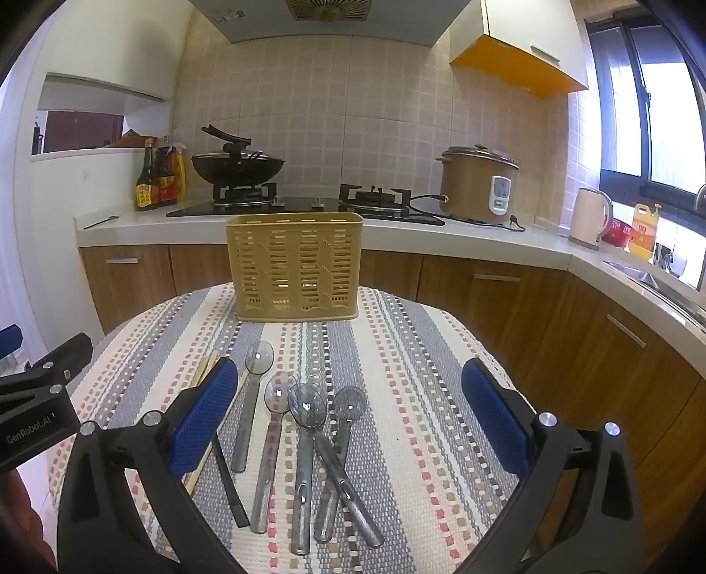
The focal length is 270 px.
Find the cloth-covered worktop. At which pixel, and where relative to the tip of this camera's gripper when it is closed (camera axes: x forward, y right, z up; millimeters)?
(419, 375), offset (163, 76, -64)

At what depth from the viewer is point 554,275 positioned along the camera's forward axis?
23.46 inches

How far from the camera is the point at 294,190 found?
3.418 feet

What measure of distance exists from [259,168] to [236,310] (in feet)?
1.580

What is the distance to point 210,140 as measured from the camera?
3.053 feet

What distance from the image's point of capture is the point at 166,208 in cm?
77.2

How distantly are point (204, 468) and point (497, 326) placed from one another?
0.716 metres

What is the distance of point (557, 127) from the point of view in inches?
32.43

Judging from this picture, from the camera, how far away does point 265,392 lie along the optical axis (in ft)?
0.845

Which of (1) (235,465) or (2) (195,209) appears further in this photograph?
(2) (195,209)

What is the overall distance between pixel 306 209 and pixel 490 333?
577mm

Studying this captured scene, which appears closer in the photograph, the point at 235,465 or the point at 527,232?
the point at 235,465

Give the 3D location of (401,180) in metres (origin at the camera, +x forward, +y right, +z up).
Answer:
(1.046, 0.202, 0.436)

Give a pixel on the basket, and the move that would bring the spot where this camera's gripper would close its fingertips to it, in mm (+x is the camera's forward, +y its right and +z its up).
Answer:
[294,265], offset (220, -75, 65)

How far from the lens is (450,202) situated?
0.822m

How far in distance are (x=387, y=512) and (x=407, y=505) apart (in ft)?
0.056

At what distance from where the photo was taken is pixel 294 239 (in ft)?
1.094

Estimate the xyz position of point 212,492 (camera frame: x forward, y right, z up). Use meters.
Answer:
(0.146, -0.109, -0.161)

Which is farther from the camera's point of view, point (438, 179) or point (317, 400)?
point (438, 179)
